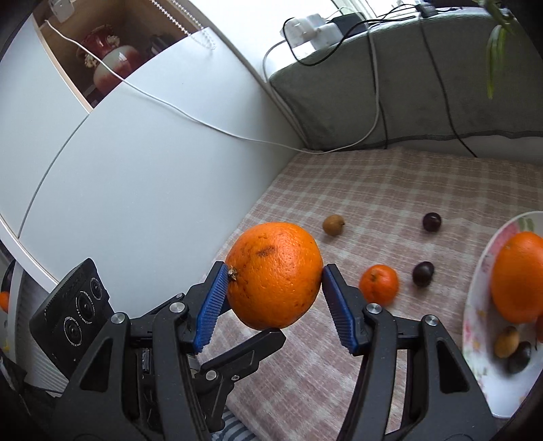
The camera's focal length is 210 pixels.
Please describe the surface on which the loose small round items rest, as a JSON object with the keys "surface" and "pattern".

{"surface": "cloth-like covering", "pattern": "checked"}

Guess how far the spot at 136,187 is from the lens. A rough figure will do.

0.33 m

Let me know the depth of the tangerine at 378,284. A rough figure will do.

0.17 m

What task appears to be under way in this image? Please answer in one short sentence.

The gripper appears to be picking up round, fruit-like items, possibly to gather them on a plate.

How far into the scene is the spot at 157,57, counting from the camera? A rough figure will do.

0.28 m

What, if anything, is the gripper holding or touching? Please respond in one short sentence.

The gripper is holding a round orange fruit between its blue-padded fingers.

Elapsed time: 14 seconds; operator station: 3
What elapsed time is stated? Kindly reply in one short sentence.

The stated elapsed time is 14 seconds.

